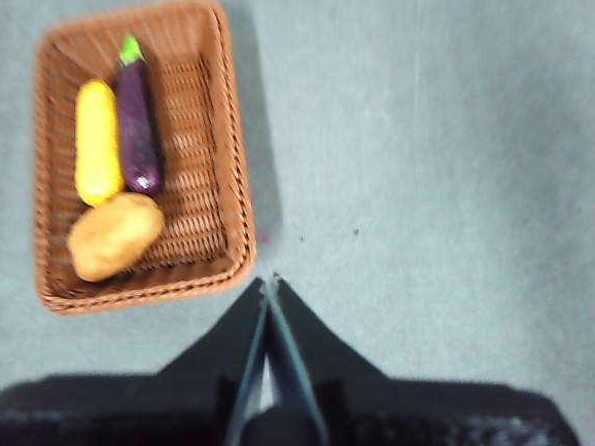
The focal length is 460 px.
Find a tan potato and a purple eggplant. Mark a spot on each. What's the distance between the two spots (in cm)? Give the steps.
Tan potato: at (113, 232), depth ≈ 39.4 cm
Purple eggplant: at (140, 155), depth ≈ 43.1 cm
Offset across the image ≈ 7.0 cm
Depth offset = 43.1 - 39.4 = 3.7 cm
Distance = sqrt(offset across the image^2 + depth offset^2) = sqrt(7.0^2 + 3.7^2) = 7.9 cm
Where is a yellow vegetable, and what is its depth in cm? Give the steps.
Location: (99, 181)
Edges: (76, 144), (117, 140)
Span in pixels = sqrt((117 - 76)^2 + (144 - 140)^2) = 41 px
Physical span ≈ 3.9 cm
Depth = focal length * physical span / span in pixels = 460 * 3.9 / 41 = 43.8 cm
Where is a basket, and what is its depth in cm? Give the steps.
Location: (202, 253)
Edges: (35, 167), (242, 141)
Span in pixels = sqrt((242 - 35)^2 + (167 - 141)^2) = 209 px
Physical span ≈ 19.0 cm
Depth = focal length * physical span / span in pixels = 460 * 19.0 / 209 = 41.8 cm
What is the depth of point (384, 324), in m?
0.419
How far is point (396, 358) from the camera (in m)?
0.411
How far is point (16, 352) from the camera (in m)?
0.447
